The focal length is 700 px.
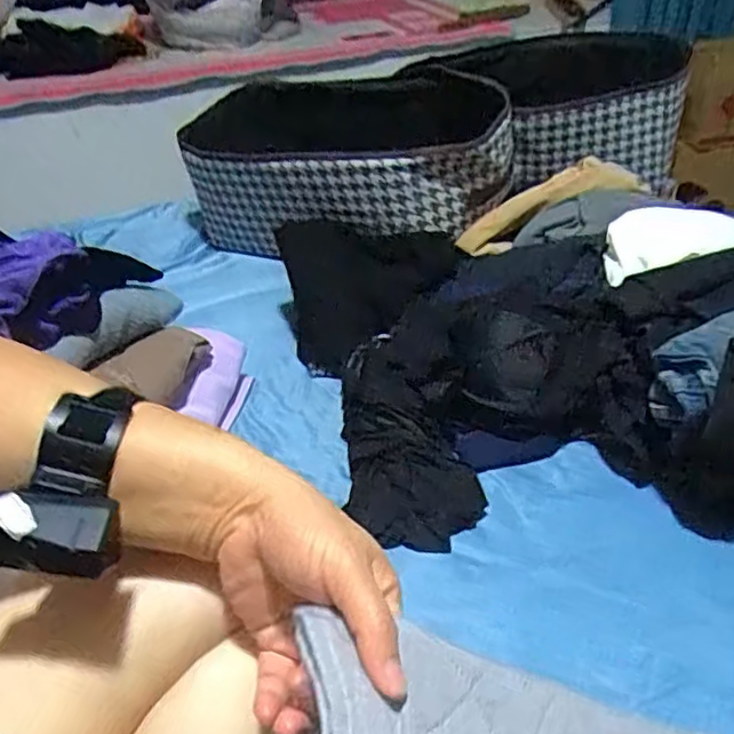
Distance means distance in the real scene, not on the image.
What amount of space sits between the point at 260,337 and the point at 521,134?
0.522m

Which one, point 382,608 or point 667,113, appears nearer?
point 382,608

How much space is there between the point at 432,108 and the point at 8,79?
1.251m

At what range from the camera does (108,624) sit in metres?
0.369

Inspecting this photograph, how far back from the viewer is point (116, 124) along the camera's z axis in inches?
72.65

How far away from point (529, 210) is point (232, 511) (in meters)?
0.679

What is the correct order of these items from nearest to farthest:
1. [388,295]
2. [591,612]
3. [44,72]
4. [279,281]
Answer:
[591,612], [388,295], [279,281], [44,72]

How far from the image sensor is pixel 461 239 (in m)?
0.937

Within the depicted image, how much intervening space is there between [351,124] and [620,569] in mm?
824

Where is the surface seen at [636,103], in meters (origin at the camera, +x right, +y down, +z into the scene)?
(0.409, -0.401, 1.069)

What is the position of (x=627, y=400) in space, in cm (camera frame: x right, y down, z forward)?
(24.6, 3.2, 66.6)

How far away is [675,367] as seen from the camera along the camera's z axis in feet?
2.005

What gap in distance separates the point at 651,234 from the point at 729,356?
236mm

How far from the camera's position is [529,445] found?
711mm

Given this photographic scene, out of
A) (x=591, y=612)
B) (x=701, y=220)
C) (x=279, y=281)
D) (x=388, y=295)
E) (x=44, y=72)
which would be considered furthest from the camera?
(x=44, y=72)

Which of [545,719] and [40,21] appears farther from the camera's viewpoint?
[40,21]

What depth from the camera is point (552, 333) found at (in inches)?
27.85

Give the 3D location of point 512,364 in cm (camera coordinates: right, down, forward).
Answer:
(14.9, -0.3, 71.7)

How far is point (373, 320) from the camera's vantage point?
864 mm

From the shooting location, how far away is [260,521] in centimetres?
34.0

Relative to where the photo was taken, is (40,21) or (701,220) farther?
(40,21)

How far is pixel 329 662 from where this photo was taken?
29.7 cm

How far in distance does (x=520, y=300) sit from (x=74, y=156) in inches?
57.97
